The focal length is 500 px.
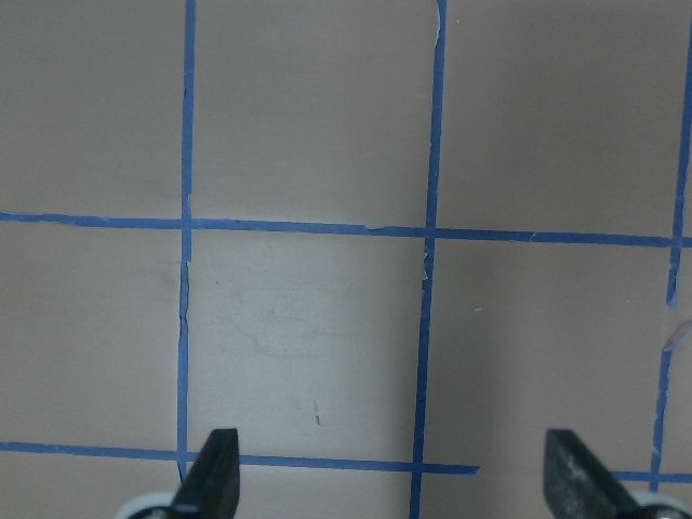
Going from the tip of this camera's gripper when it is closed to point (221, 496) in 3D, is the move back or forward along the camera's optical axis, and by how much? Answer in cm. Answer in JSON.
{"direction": "back", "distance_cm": 3.4}

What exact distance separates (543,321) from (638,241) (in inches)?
4.76

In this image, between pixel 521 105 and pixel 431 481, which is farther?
pixel 431 481

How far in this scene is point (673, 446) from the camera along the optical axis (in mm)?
506

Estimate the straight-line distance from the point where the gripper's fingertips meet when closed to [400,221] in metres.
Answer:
0.348

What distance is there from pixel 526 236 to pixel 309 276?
0.217 metres

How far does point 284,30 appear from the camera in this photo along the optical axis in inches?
18.90

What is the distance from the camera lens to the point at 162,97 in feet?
1.599

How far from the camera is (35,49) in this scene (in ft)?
1.593

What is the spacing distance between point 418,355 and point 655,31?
0.385m

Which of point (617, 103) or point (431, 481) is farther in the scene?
point (431, 481)

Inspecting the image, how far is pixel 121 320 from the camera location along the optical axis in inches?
19.92

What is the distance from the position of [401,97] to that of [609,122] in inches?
7.94

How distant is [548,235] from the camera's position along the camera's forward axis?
1.612 ft

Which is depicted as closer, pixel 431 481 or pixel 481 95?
pixel 481 95

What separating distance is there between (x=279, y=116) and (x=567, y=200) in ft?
0.959

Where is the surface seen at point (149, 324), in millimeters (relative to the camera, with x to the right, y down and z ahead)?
(-203, 67, 506)

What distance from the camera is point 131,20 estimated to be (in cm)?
48.2

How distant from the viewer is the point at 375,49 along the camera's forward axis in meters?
0.480

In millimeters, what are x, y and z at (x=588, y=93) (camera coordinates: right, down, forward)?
(229, -159, 480)

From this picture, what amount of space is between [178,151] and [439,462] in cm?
40.8

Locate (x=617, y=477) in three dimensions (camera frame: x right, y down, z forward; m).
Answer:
(0.273, 0.224, 0.510)

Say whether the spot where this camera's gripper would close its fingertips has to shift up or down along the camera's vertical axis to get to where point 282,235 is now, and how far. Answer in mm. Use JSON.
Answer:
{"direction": "up", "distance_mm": 82}

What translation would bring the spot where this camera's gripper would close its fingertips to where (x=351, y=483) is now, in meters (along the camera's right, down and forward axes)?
(-0.011, 0.174, 0.355)

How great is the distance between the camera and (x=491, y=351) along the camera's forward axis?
502 mm
